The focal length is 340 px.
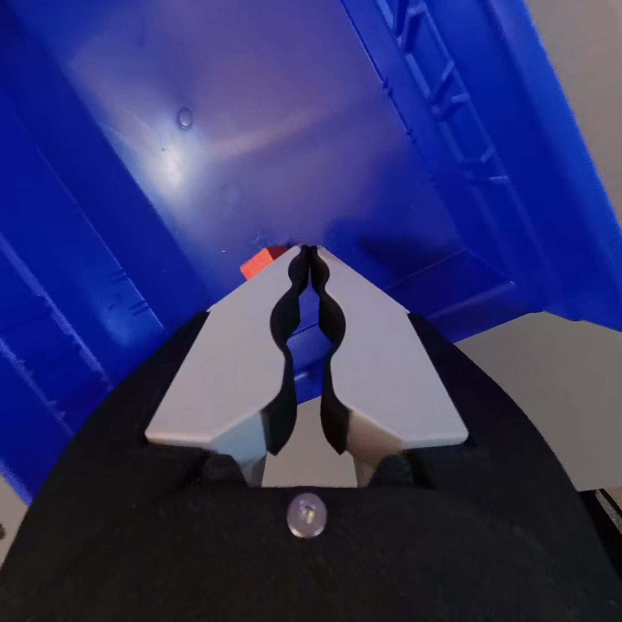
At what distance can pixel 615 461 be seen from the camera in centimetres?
18.9

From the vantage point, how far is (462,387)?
0.076 meters

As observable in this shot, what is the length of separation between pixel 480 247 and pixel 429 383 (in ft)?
0.282

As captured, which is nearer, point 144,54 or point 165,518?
point 165,518

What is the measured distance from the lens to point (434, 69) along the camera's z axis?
9.0 cm

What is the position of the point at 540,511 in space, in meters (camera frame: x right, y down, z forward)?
(0.037, 0.032, 0.057)

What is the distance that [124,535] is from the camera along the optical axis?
0.051 metres

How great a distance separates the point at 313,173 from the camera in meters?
0.168

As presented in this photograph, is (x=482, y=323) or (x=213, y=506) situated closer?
(x=213, y=506)

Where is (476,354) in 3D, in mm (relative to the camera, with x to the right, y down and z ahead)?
(91, 23, 185)

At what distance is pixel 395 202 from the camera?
0.535 ft

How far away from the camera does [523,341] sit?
177mm

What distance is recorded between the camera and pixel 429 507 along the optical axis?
5.4 cm

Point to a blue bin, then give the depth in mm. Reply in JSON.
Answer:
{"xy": [214, 77], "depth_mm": 160}

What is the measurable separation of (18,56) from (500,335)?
30.2 centimetres

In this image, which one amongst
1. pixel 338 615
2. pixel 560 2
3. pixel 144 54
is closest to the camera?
pixel 338 615

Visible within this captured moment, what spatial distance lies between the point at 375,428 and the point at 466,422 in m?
0.018

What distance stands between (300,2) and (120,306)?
7.27 inches
